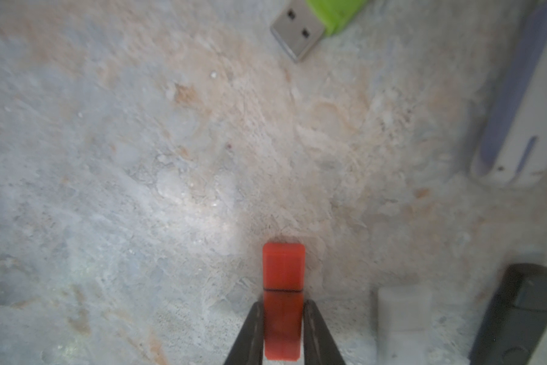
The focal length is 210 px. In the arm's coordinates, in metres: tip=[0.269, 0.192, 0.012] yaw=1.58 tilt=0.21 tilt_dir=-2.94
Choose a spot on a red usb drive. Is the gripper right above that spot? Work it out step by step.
Red usb drive: pixel (283, 322)
Going straight down, the gripper lands at: (284, 310)
Error right in the image: about 0.000 m
Error up in the image: about 0.002 m
Image right, in the arm's axes = (cos(yaw), sin(yaw)) = (cos(1.58), sin(1.58)) = (-0.009, 1.000)
Image up, in the arm's axes = (-sin(yaw), cos(yaw)) = (-1.000, -0.009)
Move = error right * image right + error up * image up = 0.000 * (-0.009, 1.000) + 0.002 * (-1.000, -0.009) = (-0.002, 0.000) m
New position = tip + move = (0.269, 0.192) + (-0.002, 0.000) = (0.267, 0.192) m
Length of the move = sqrt((-0.002)^2 + 0.000^2) = 0.002 m
Lined up (within 0.02 m)? 0.002 < 0.02, so yes
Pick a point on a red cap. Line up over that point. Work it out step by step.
Red cap: pixel (283, 265)
Going straight down, the gripper lands at: (284, 310)
Error right in the image: about 0.000 m
Error up in the image: about 0.026 m
Image right, in the arm's axes = (cos(yaw), sin(yaw)) = (cos(1.58), sin(1.58)) = (-0.009, 1.000)
Image up, in the arm's axes = (-sin(yaw), cos(yaw)) = (-1.000, -0.009)
Move = error right * image right + error up * image up = 0.000 * (-0.009, 1.000) + 0.026 * (-1.000, -0.009) = (-0.026, 0.000) m
New position = tip + move = (0.269, 0.192) + (-0.026, 0.000) = (0.243, 0.192) m
Length of the move = sqrt((-0.026)^2 + 0.000^2) = 0.026 m
Lined up to begin with (within 0.02 m)? 0.026 >= 0.02, so no
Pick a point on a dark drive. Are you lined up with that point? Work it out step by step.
Dark drive: pixel (517, 316)
Going straight down, the gripper lands at: (284, 310)
Error right in the image: about 0.096 m
Error up in the image: about 0.007 m (as if seen from straight overhead; perspective puts the point's pixel below the landing spot)
Image right, in the arm's axes = (cos(yaw), sin(yaw)) = (cos(1.58), sin(1.58)) = (-0.009, 1.000)
Image up, in the arm's axes = (-sin(yaw), cos(yaw)) = (-1.000, -0.009)
Move = error right * image right + error up * image up = 0.096 * (-0.009, 1.000) + 0.007 * (-1.000, -0.009) = (-0.008, 0.096) m
New position = tip + move = (0.269, 0.192) + (-0.008, 0.096) = (0.261, 0.288) m
Length of the move = sqrt((-0.008)^2 + 0.096^2) = 0.096 m
Lined up (within 0.02 m)? 0.096 >= 0.02, so no
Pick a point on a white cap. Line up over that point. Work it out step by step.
White cap: pixel (404, 318)
Going straight down, the gripper lands at: (284, 310)
Error right in the image: about 0.056 m
Error up in the image: about -0.004 m
Image right, in the arm's axes = (cos(yaw), sin(yaw)) = (cos(1.58), sin(1.58)) = (-0.009, 1.000)
Image up, in the arm's axes = (-sin(yaw), cos(yaw)) = (-1.000, -0.009)
Move = error right * image right + error up * image up = 0.056 * (-0.009, 1.000) + (-0.004) * (-1.000, -0.009) = (0.003, 0.056) m
New position = tip + move = (0.269, 0.192) + (0.003, 0.056) = (0.272, 0.248) m
Length of the move = sqrt(0.003^2 + 0.056^2) = 0.056 m
Lined up to begin with (within 0.02 m)? 0.056 >= 0.02, so no
